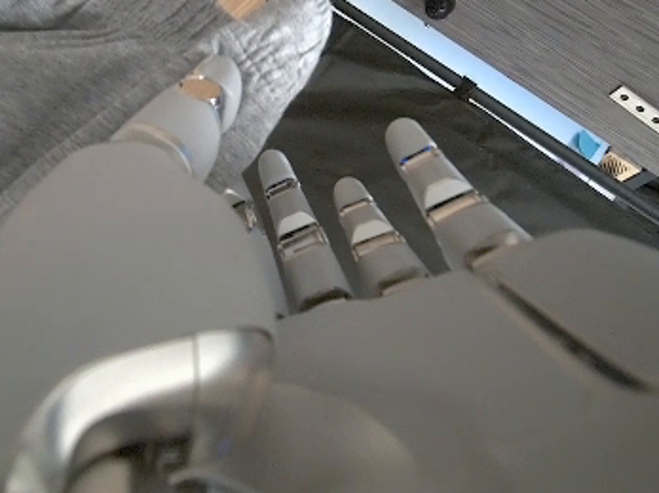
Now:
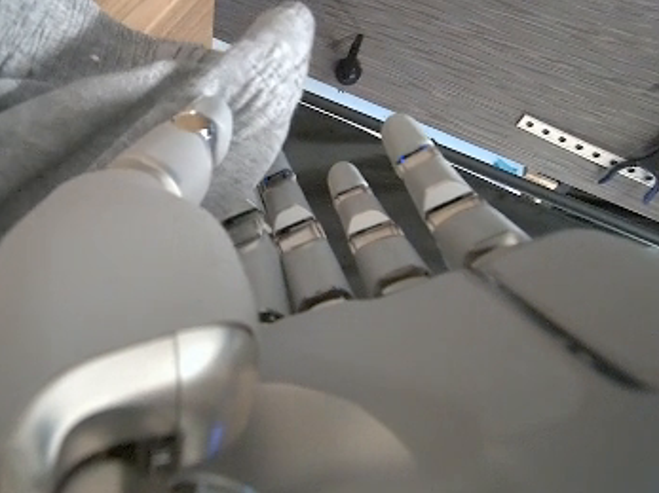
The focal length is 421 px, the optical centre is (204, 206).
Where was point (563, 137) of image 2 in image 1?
[658, 118]
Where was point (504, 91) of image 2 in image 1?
[606, 56]
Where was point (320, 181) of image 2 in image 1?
[355, 101]
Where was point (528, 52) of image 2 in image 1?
[648, 15]
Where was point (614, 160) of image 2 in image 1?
out of view
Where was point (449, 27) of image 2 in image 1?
out of view
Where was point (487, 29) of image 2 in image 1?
out of view
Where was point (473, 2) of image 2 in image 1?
out of view
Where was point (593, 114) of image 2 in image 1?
out of view
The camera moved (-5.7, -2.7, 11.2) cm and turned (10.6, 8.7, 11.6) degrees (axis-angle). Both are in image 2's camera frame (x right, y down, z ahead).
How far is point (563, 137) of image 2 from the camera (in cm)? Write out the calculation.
Same point in image 1: (658, 118)
Lens distortion: small, but non-square pixels can throw off triangulation
Depth by eye ~ 118.8 cm
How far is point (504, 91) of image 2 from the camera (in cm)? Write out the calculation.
Same point in image 1: (606, 56)
Lens distortion: small, but non-square pixels can throw off triangulation
Depth by eye ~ 119.9 cm
